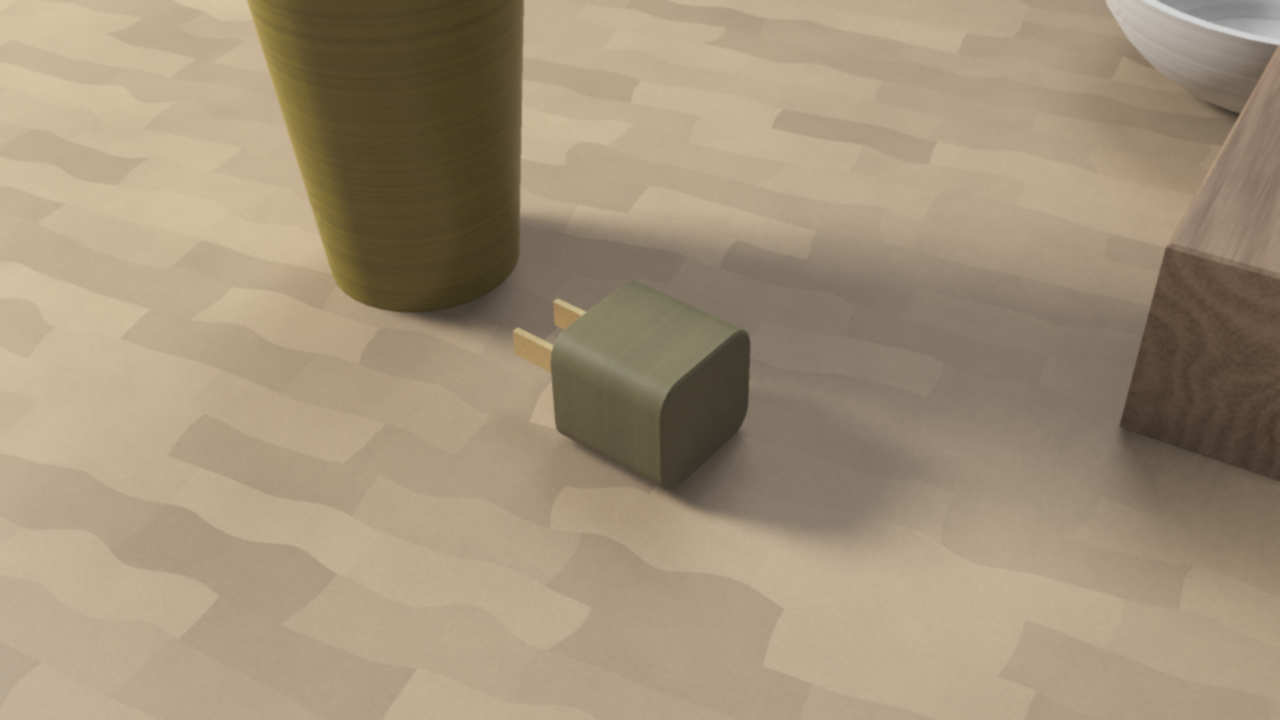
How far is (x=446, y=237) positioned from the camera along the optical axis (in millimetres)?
314

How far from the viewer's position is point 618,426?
0.27m

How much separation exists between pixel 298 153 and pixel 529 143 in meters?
0.09

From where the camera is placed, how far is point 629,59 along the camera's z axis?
0.42 meters

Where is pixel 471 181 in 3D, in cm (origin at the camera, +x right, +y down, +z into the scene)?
(-3.7, -3.9, 30.8)

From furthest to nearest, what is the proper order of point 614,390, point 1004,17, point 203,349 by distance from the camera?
point 1004,17, point 203,349, point 614,390

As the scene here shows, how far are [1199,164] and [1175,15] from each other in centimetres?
4.0

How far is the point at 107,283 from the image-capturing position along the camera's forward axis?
0.34 meters

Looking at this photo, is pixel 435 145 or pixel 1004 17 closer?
pixel 435 145

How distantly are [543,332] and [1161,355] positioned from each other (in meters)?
0.13

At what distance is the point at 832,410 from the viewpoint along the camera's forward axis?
0.30 m

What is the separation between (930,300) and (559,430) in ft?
0.32

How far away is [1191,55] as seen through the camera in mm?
364

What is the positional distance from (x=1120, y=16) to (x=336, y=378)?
232 millimetres

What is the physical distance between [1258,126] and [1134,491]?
0.272 feet

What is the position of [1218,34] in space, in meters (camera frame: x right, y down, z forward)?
(0.144, -0.081, 0.352)

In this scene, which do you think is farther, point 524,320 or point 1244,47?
point 1244,47

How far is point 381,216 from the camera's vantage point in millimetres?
308

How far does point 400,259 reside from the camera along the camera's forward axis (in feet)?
1.04

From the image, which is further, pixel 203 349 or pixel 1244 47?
pixel 1244 47

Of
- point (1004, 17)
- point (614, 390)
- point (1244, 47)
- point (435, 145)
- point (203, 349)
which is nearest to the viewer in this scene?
point (614, 390)

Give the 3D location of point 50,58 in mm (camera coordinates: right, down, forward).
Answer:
(-180, -92, 431)

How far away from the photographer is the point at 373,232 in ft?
1.02
